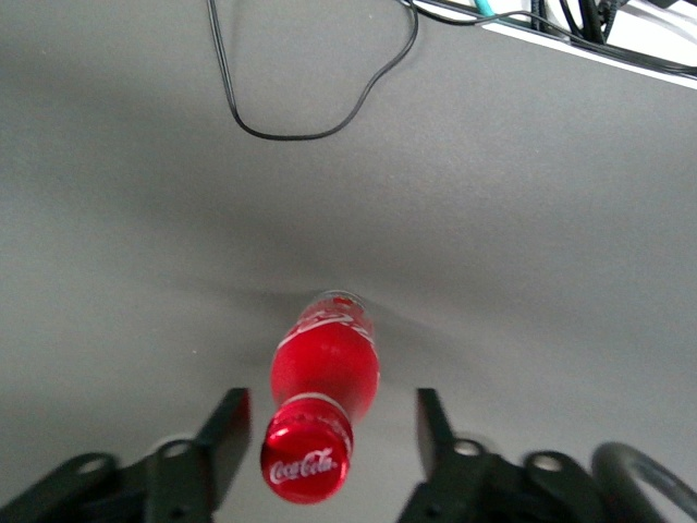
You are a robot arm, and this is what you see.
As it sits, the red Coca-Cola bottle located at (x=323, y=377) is 185 mm tall.
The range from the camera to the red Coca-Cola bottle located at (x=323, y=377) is 158 mm.
